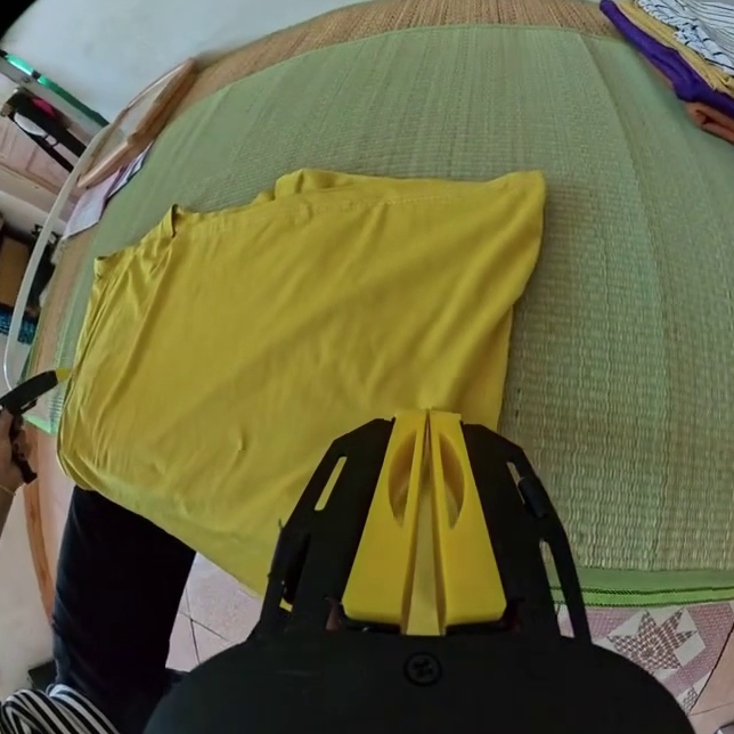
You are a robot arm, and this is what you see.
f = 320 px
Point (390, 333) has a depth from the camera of 266 millimeters.
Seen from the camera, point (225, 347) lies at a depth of 337 millimeters.
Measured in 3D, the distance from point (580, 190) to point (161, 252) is 559 millimeters.
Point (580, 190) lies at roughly 248 millimeters from the camera.
